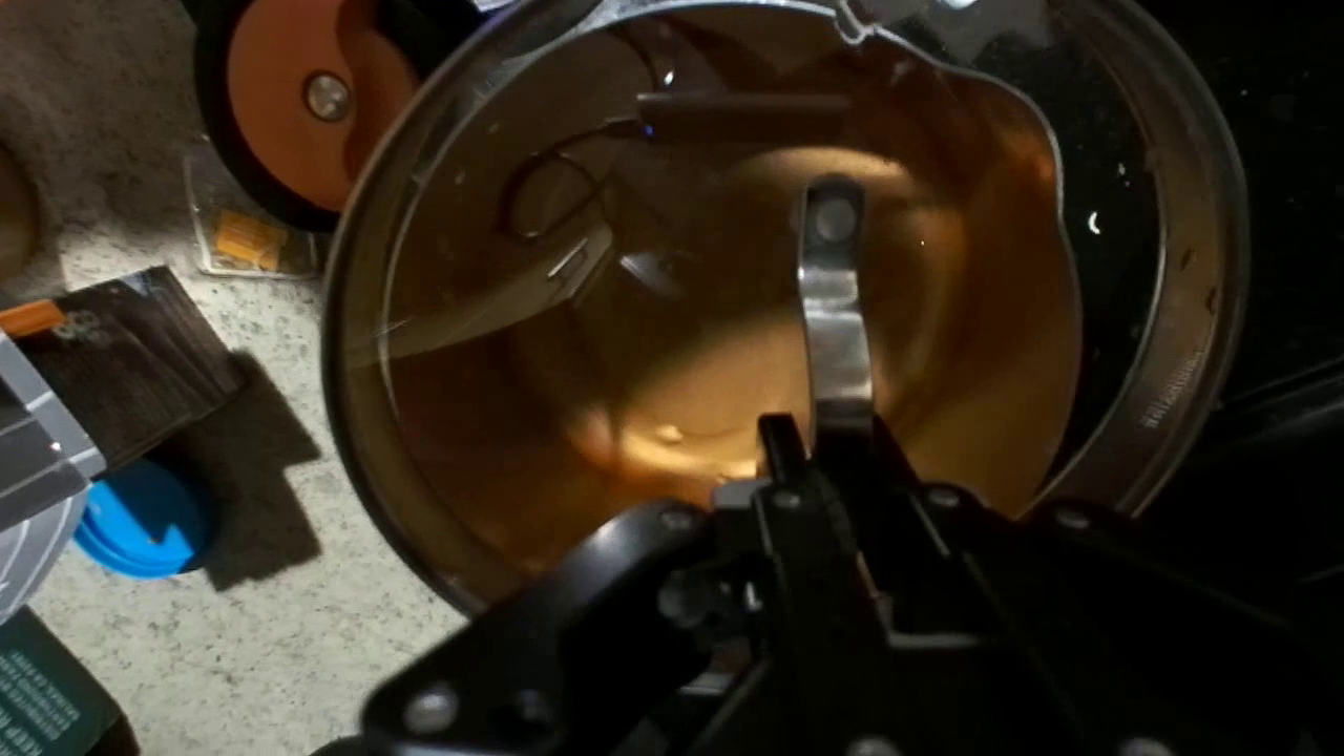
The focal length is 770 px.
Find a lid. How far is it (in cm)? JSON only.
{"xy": [567, 318], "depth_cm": 22.9}
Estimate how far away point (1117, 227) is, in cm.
19.0
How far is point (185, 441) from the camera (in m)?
0.479
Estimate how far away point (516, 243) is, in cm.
20.5
